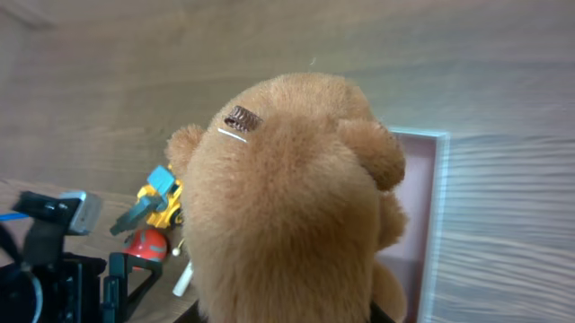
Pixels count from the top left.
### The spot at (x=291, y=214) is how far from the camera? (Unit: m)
About 0.066 metres

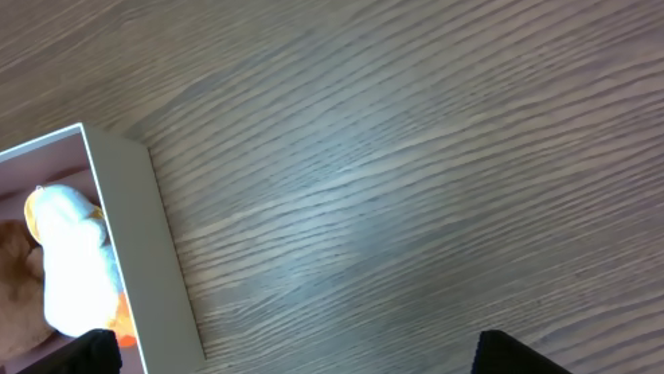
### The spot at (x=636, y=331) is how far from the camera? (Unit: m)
About 0.330 metres

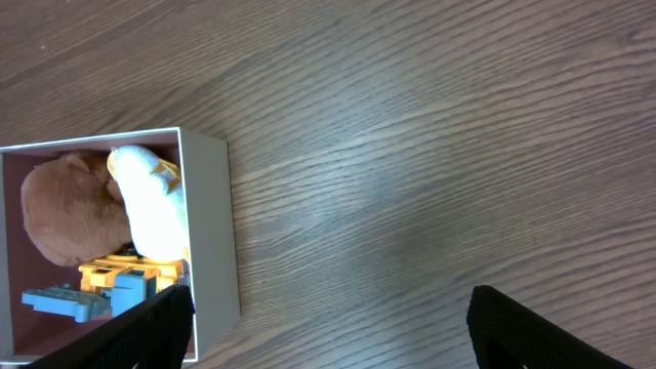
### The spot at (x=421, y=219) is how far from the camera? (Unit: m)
About 0.334 metres

